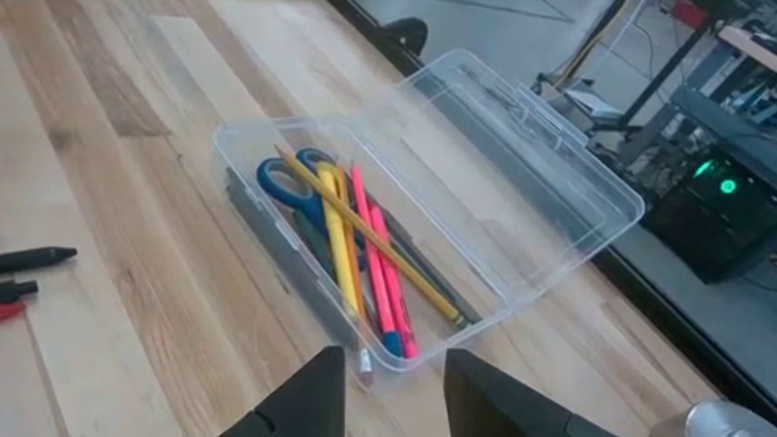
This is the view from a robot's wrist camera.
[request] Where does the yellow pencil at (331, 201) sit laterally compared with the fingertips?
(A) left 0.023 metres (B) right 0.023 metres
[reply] (A)
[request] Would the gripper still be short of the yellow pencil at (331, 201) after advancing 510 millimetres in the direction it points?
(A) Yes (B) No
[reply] (B)
